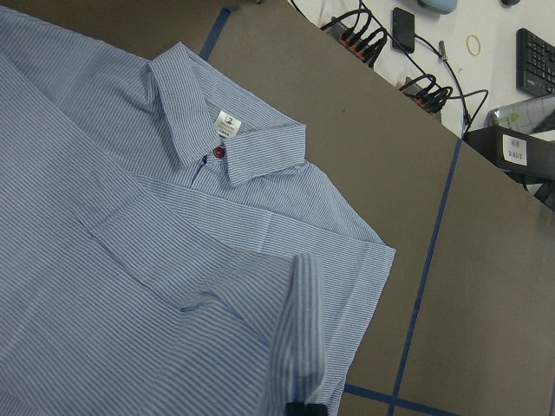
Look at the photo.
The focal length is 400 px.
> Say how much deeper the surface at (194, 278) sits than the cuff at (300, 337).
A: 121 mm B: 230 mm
B
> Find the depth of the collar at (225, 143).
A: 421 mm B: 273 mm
A
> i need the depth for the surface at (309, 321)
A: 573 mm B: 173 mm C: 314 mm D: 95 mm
B
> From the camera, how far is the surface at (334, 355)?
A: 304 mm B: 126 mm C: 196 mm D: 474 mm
D
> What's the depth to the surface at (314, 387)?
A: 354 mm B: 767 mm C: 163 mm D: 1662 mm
C
